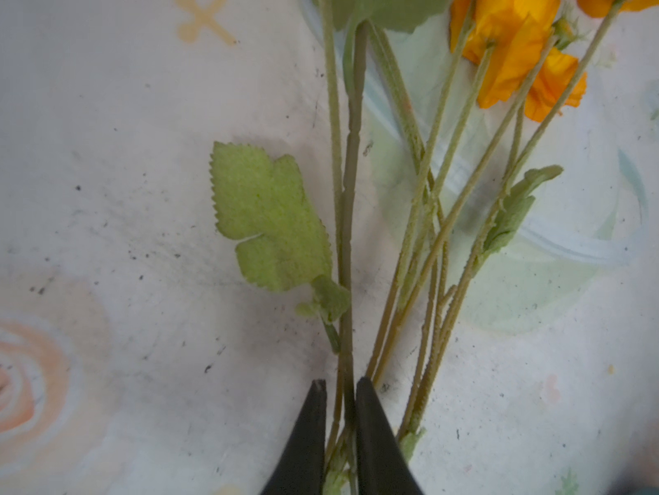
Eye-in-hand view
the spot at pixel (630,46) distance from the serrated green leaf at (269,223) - 0.30 m
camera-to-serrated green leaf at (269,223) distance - 0.10 m
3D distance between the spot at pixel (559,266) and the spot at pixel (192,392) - 0.21 m
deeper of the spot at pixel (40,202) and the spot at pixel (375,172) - the spot at pixel (375,172)
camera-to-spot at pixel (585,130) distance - 0.18 m
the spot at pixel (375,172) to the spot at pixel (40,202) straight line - 0.12 m
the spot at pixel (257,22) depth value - 0.11 m
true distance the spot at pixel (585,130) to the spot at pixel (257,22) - 0.21 m
